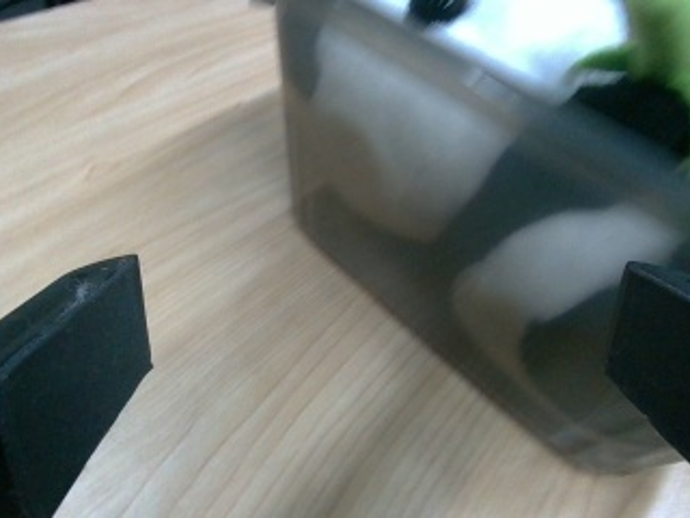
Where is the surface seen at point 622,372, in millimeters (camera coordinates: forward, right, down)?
(87, 51, 21)

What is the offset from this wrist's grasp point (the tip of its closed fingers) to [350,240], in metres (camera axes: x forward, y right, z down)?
(0.099, -0.004, -0.016)

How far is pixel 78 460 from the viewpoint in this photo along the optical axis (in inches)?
2.75

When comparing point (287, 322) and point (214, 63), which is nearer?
point (287, 322)

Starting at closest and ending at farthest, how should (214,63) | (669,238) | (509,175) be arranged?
(669,238), (509,175), (214,63)

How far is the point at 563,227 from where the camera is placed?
118 millimetres

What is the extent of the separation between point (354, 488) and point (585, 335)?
97mm

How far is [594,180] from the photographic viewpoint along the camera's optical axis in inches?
4.34

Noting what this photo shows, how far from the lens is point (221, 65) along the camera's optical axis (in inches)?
13.32

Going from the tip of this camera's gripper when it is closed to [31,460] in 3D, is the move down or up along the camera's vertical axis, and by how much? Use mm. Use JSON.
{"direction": "down", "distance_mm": 19}

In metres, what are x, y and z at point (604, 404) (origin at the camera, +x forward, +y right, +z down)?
(0.149, 0.082, 0.046)

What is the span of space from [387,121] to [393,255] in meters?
0.06

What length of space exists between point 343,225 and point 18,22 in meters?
0.33

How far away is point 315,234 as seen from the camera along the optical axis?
233 millimetres

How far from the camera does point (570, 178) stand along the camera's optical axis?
118 mm

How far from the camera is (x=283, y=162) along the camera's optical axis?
0.913ft

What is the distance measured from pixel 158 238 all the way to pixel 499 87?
0.18 m

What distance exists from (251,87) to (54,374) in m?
0.30

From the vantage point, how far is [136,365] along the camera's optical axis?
87mm

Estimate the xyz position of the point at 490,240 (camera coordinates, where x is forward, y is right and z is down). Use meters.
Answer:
(0.150, 0.046, -0.006)

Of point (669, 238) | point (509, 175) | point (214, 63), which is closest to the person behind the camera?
point (669, 238)

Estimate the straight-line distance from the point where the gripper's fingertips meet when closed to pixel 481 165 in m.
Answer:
0.05

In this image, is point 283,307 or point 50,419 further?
point 283,307

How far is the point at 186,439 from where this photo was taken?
0.17 m

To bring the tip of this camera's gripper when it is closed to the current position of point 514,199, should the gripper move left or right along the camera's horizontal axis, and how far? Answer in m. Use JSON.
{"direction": "right", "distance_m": 0.042}

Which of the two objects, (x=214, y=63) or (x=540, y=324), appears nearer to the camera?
(x=540, y=324)

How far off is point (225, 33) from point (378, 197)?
10.55 inches
